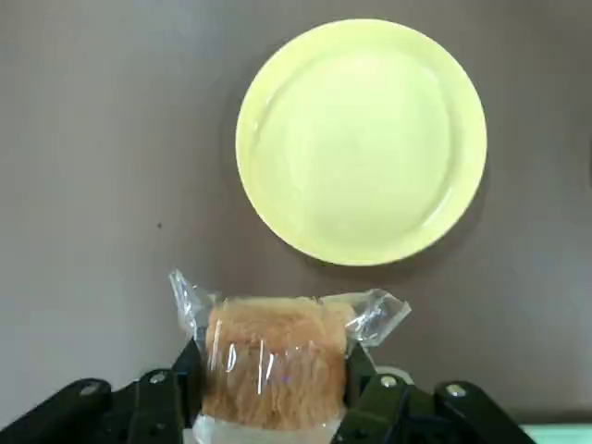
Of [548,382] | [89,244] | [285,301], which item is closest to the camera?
[285,301]

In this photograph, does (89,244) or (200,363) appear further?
(89,244)

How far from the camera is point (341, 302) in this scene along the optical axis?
0.553ft

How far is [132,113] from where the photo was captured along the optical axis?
0.995 ft

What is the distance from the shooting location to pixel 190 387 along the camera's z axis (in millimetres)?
120

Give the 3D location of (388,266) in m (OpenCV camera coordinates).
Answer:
(0.072, 0.031, 0.282)

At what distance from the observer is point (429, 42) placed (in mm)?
265

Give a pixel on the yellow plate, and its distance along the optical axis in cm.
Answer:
[361, 139], 28.1 cm

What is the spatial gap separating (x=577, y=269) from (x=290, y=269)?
219 mm

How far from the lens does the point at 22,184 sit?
310 millimetres

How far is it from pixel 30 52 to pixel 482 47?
38.1cm

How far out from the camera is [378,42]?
10.82 inches

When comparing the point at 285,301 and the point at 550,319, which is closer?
the point at 285,301

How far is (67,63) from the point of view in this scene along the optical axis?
309mm

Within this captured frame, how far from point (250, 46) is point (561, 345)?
0.340m

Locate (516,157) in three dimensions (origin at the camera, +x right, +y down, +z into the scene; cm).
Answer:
(17.0, -5.4, 27.6)

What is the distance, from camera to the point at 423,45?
267 millimetres

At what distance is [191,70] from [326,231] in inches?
6.94
